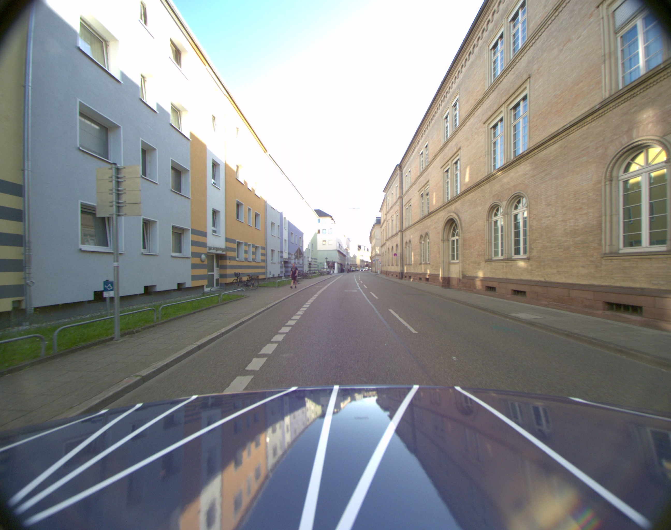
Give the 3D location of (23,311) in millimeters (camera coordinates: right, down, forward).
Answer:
(-6931, 980, 5205)

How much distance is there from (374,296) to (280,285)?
775 cm

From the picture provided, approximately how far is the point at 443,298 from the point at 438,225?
7606mm

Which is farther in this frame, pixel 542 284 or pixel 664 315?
pixel 542 284

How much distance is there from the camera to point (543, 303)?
8407 mm

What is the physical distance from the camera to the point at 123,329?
5.68 meters

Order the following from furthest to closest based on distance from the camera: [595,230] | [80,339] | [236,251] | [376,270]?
[376,270], [236,251], [595,230], [80,339]

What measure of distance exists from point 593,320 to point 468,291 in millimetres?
6885

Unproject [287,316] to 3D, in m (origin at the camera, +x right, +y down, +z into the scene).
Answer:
(-1.70, 1.68, 8.19)

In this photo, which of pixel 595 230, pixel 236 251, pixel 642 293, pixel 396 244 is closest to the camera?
pixel 642 293

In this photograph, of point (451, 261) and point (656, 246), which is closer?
point (656, 246)

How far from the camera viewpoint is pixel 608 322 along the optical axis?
6218 mm

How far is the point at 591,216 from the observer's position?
680 cm

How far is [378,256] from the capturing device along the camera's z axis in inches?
2476

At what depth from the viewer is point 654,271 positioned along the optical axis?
17.8ft

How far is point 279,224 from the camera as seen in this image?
2554 cm

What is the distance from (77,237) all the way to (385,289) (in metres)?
15.7

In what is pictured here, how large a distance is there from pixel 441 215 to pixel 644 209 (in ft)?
38.9

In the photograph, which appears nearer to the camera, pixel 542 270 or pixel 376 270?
pixel 542 270

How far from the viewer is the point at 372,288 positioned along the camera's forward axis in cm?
1812

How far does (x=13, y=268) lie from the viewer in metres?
5.14

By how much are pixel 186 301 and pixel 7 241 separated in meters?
5.58

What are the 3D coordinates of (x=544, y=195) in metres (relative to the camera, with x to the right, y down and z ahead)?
(7.41, -2.58, 8.43)
